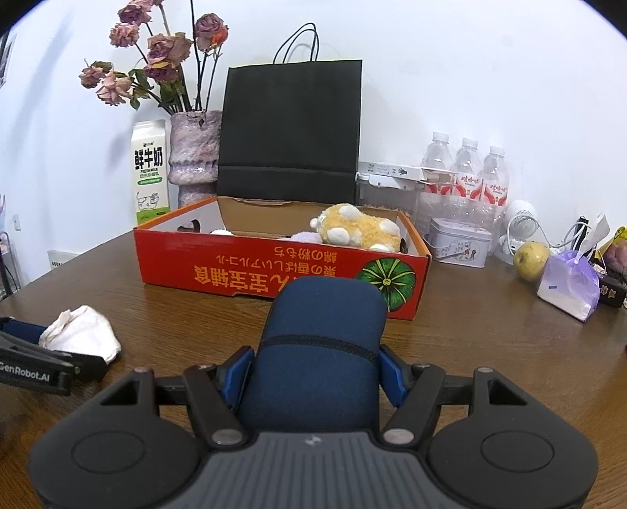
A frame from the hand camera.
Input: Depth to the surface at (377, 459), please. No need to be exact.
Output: 5 cm
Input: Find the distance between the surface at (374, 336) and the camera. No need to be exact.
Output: 13 cm
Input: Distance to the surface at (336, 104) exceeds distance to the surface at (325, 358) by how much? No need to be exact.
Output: 29 cm
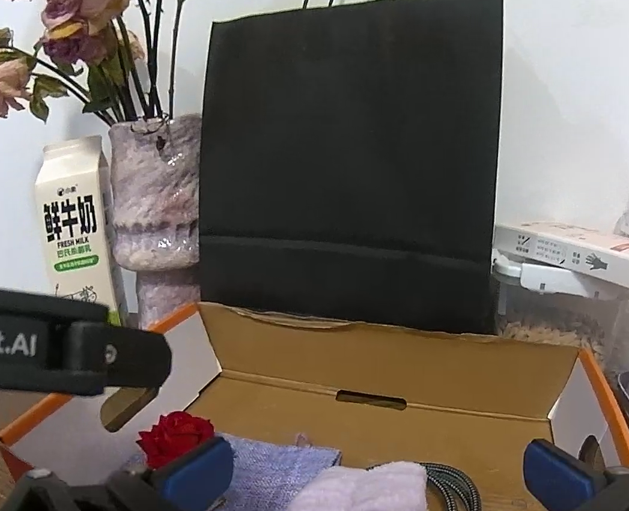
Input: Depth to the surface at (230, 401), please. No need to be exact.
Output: 35 cm
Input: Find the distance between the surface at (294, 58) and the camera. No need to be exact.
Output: 34 cm
